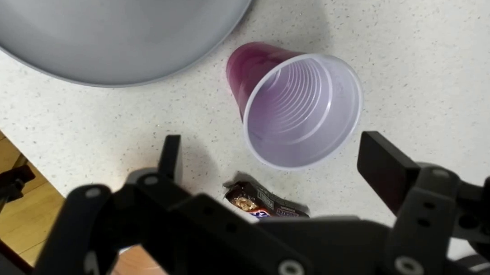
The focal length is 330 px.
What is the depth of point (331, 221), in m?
0.091
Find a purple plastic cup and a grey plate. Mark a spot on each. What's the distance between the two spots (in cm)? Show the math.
Purple plastic cup: pixel (297, 89), depth ≈ 31.3 cm
Grey plate: pixel (108, 16), depth ≈ 28.9 cm
Offset in the image plane ≈ 18.3 cm
Depth offset = 31.3 − 28.9 = 2.4 cm
Distance = √(offset in the image plane² + depth offset²) = √(18.3² + 2.4²) = 18.5 cm
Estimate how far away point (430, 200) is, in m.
0.091
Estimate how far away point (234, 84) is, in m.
0.291
